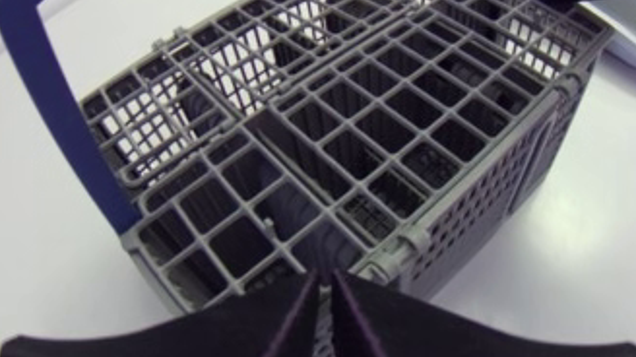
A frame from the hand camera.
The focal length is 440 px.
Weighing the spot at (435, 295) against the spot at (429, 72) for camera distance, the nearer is the spot at (429, 72).
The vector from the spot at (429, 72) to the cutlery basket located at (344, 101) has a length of 1.4 in.
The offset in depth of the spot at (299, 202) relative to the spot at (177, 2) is -12.0 in.
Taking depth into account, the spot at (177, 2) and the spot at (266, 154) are 14.8 in apart.
